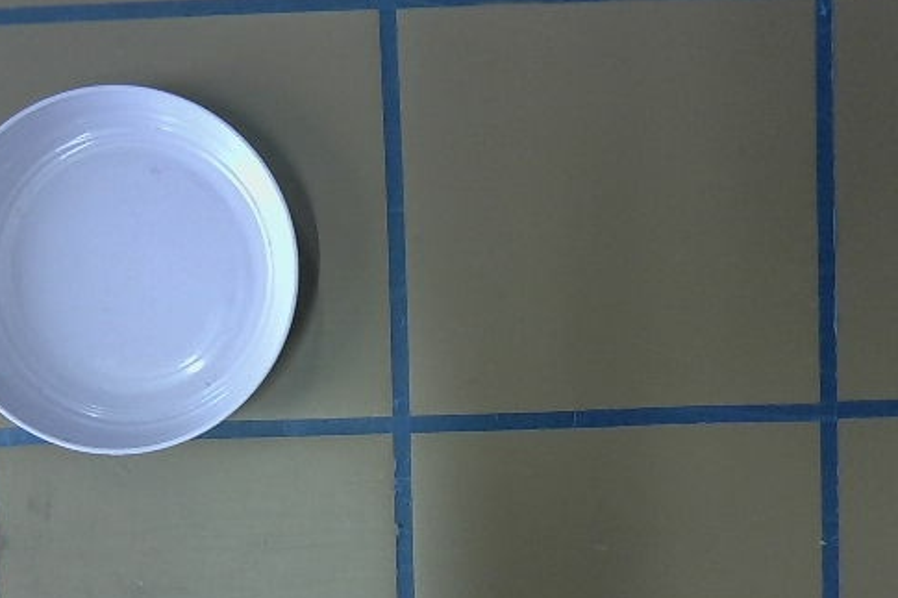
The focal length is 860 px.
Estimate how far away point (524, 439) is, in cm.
48.3
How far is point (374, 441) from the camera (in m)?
0.485
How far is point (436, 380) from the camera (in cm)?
48.4
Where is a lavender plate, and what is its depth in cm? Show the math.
Location: (115, 265)
Endpoints: (116, 86), (116, 454)
Apparent size = 454 - 86 = 368 px
Physical size ≈ 19.9 cm
Distance from the camera = focal length × physical size / apparent size = 860 × 19.9 / 368 = 46.5 cm
